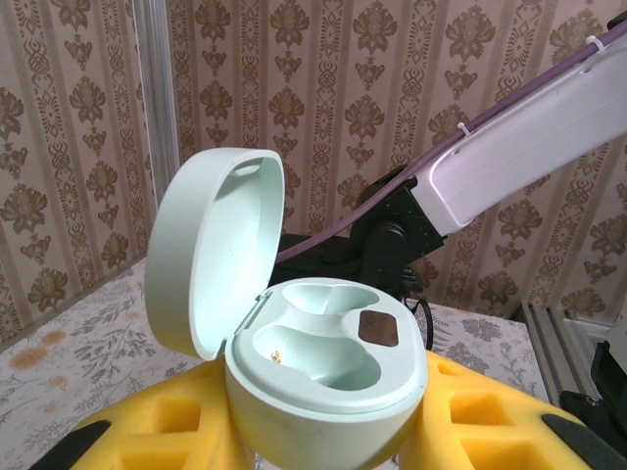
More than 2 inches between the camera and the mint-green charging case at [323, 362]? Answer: yes
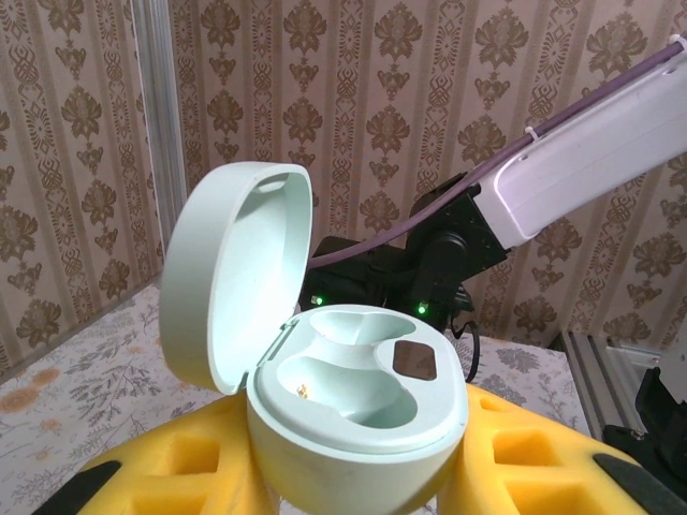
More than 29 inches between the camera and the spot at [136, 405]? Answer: no
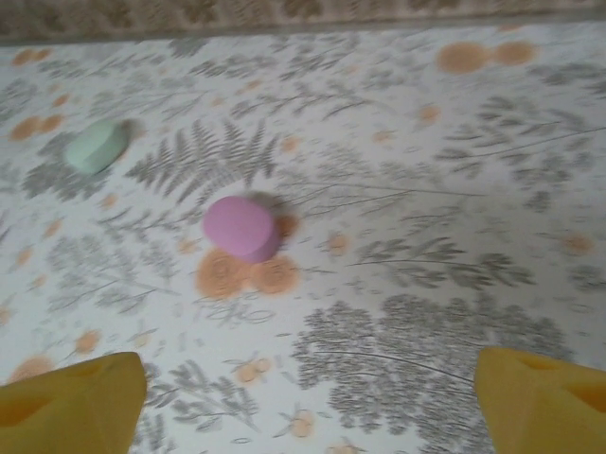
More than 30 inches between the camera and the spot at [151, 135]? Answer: no
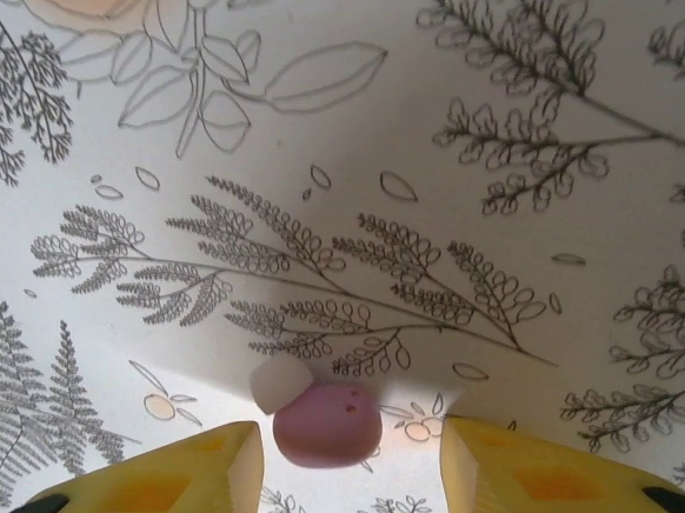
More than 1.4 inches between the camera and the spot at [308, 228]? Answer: yes
